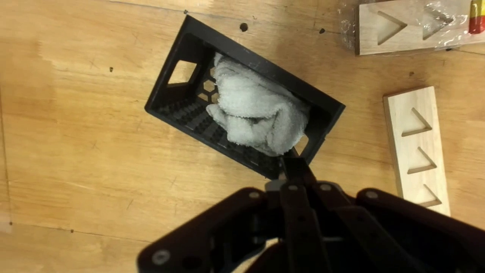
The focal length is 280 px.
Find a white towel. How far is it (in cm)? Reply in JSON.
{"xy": [257, 102], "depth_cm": 23.7}
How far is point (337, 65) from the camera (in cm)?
33.0
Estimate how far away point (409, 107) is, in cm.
32.6
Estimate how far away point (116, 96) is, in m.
0.347
